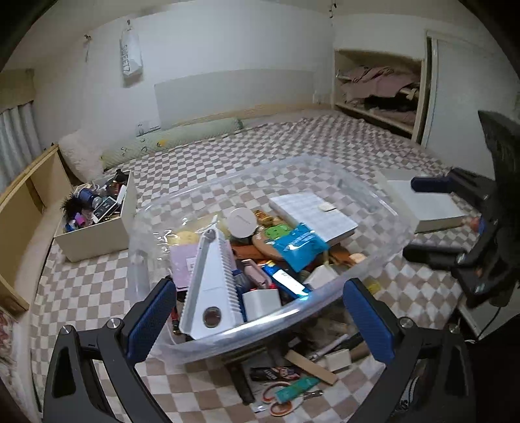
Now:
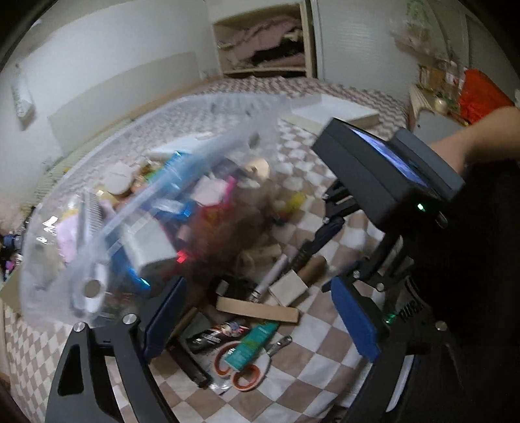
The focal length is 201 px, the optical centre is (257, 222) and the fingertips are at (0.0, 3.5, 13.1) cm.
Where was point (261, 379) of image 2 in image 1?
[289, 412]
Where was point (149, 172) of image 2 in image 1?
[271, 227]
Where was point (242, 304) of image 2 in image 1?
[302, 359]
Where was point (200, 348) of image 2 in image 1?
[257, 378]
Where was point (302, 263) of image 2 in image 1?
[354, 344]
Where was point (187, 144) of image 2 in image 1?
[309, 212]
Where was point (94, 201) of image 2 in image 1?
[224, 247]
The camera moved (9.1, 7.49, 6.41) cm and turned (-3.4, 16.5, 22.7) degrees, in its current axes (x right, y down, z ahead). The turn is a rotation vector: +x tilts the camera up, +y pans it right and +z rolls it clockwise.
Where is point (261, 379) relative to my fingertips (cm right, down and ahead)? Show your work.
Match in image 1: (289, 412)
Lens distortion: too large to triangulate
Depth ≈ 17.7 cm
Right of the camera ≈ 0.4 cm
Down from the camera ≈ 17.9 cm
Offset = (right, down, depth) − fingertips = (0.4, 17.9, 17.7) − (0.0, 3.5, 13.1) = (0.4, 14.4, 4.6) cm
Between the fingers? no
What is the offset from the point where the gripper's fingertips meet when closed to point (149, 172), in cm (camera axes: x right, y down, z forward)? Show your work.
Match in image 1: (271, 227)
Lens distortion: too large to triangulate
Depth ≈ 27.2 cm
Right of the camera ≈ -16.8 cm
Down from the camera ≈ -7.7 cm
Offset = (right, down, depth) − fingertips = (-16.8, -7.7, 27.2) − (0.0, 3.5, 13.1) = (-16.8, -11.2, 14.1) cm
Between the fingers? no
